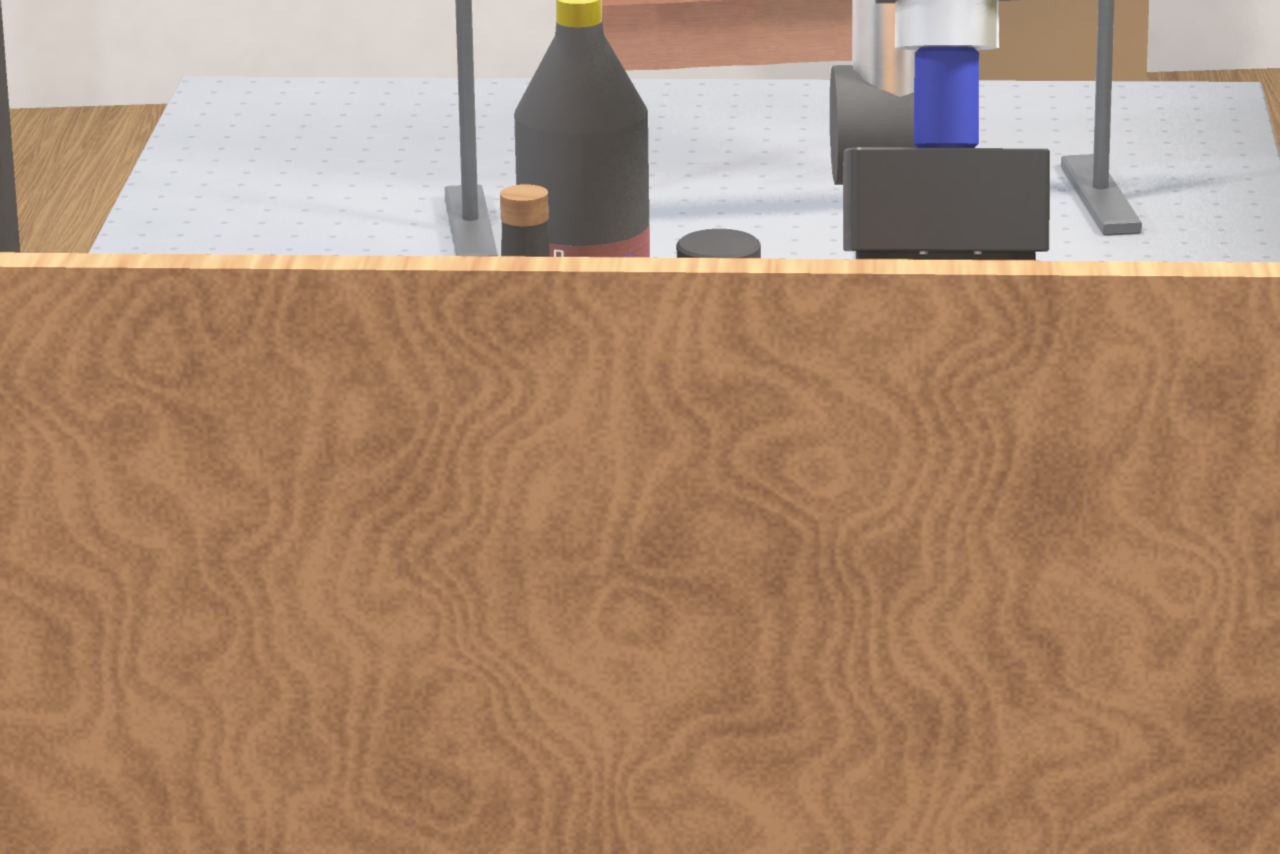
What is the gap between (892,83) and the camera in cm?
283.1

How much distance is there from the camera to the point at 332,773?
2.124 metres

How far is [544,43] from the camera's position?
5.777 metres

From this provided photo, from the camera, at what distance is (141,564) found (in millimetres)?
2084

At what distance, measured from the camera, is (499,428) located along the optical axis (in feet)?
6.705

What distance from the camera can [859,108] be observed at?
2.829 metres

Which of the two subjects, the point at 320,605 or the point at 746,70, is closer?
the point at 320,605

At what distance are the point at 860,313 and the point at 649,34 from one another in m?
1.167

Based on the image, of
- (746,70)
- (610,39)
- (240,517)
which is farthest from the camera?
(746,70)

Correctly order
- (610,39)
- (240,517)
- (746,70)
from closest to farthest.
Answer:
1. (240,517)
2. (610,39)
3. (746,70)

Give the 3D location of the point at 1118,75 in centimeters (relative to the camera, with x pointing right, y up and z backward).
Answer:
(59.7, 43.8, -513.8)

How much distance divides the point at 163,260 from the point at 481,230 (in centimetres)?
112.4

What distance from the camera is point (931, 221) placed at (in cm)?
253.9

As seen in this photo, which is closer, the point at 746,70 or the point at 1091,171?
the point at 1091,171

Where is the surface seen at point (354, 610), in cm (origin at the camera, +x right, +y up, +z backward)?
(-14.5, -9.3, -208.7)

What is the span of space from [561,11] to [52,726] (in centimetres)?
73.7

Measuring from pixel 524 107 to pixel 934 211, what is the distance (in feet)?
1.011

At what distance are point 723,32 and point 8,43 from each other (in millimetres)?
2754

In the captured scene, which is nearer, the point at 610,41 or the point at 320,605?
the point at 320,605

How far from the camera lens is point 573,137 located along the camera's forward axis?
2669 mm

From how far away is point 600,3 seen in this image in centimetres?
267.4

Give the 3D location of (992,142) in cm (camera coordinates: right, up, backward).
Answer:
(28.7, 23.2, -336.1)

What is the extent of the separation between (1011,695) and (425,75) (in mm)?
3786
